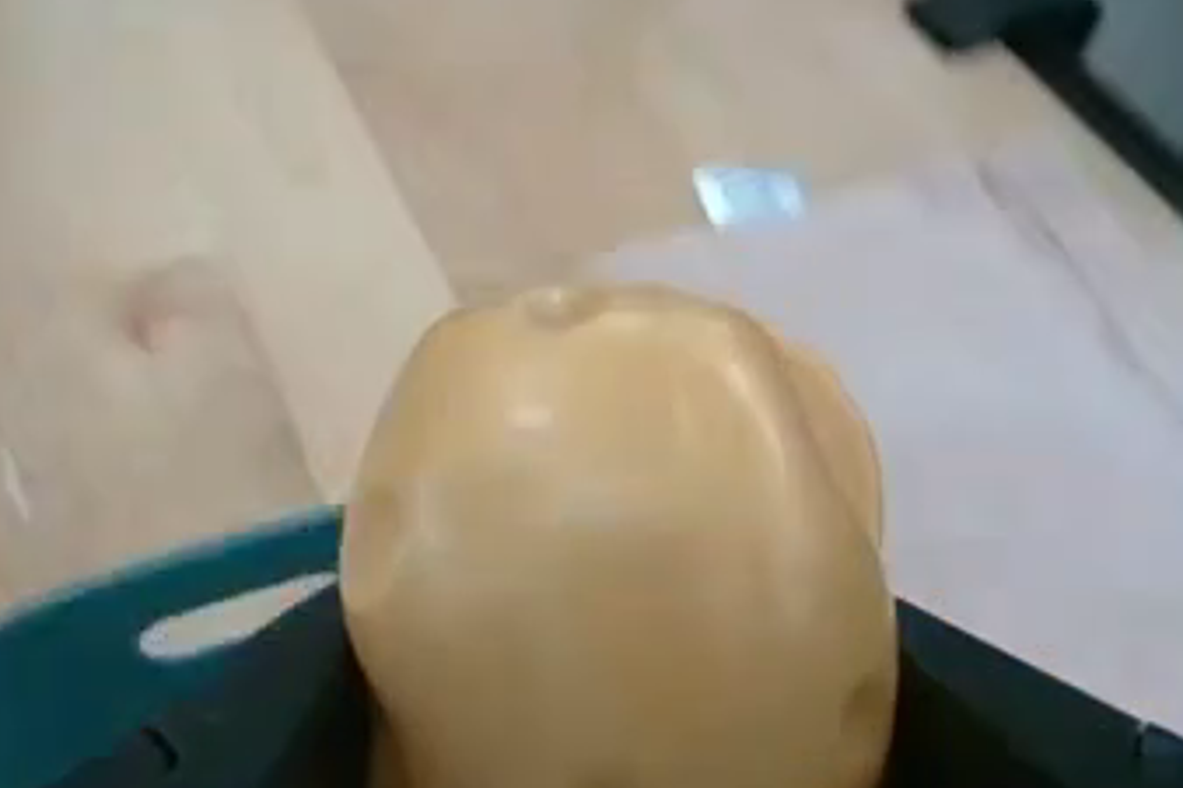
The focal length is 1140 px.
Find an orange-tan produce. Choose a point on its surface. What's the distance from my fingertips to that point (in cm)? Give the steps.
Where the fingertips would meet: at (618, 643), depth ≈ 11.0 cm
Orange-tan produce: at (610, 646), depth ≈ 7.6 cm
Forward = object depth − fingertip depth = 7.6 − 11.0 = -3.4 cm
Right of the fingertips ≈ -0.4 cm
Down from the fingertips ≈ -0.6 cm
Straight-line distance = √(forward² + right² + down²) = √((-3.4)² + (-0.4)² + (-0.6)²) = 3.5 cm
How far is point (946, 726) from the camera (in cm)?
8.2
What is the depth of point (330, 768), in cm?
8.2
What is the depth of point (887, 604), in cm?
8.5
